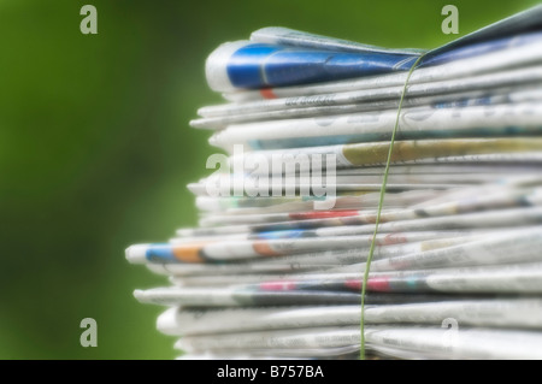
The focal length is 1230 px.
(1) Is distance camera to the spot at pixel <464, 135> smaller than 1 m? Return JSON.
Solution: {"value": true}
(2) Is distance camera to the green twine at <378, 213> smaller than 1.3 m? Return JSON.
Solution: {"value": true}
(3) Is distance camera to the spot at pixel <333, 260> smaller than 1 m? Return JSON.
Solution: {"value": true}
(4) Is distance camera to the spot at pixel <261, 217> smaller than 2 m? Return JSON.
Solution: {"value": true}
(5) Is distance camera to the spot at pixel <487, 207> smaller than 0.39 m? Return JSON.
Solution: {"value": false}
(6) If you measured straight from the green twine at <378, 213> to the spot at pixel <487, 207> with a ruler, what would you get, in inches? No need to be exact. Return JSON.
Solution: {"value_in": 3}
